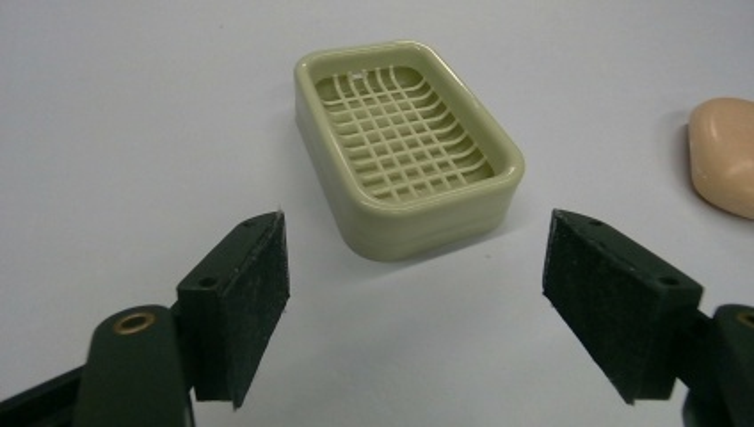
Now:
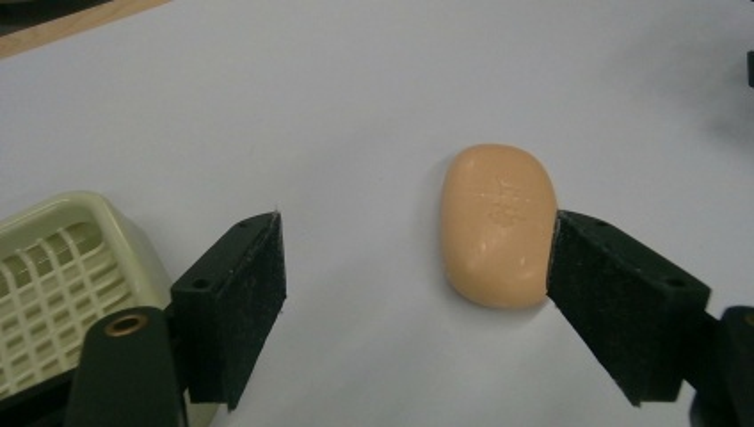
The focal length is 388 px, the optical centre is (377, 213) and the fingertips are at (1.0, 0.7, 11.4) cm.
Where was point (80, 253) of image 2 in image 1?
[402, 87]
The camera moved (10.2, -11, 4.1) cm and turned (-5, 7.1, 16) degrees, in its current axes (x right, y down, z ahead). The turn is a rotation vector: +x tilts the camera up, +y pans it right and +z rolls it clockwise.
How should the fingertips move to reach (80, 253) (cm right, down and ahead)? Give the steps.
In image 1: (402, 87)
Lens distortion: small
Without the rotation = (402, 87) rotated by (5, -7.1, -16) degrees = (313, 53)
Disparity in x = 313 - 80 = 233 px
Pixels from centre = 313 - 377 = -64 px
Depth = (focal length * move right - pixels from centre * move ahead) / disparity = (388 * 10.2 - (-64) * 4.1) / 233 = (3957.6 - (-262.4)) / 233 = 4220 / 233 = 18.1 cm
Right of the camera = (x - centre x) * depth / focal length = (80 - 377) * 18.1 / 388 = -13.9 cm
Down from the camera = (y - centre y) * depth / focal length = (253 - 213) * 18.1 / 388 = 1.9 cm
Offset = (right, down, depth) - fingertips = (-13.9, 1.9, 18.1) - (1.0, 0.7, 11.4) = (-14.9, 1.2, 6.7) cm
Between the fingers? no
